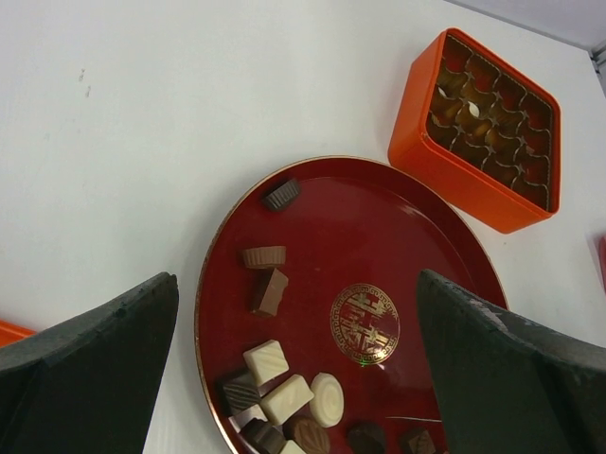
### What's the camera depth reading for pixel (9, 330) in centimetres?
25.1 centimeters

### How far into the scene is pixel (282, 267), counting from the camera in centimetres?
34.1 centimeters

### How much farther away does pixel (141, 47) sit than pixel (171, 309) in centimetres?
22.1 centimeters

### In this picture, how far from the camera is pixel (262, 397) in centimetres?
29.8 centimeters

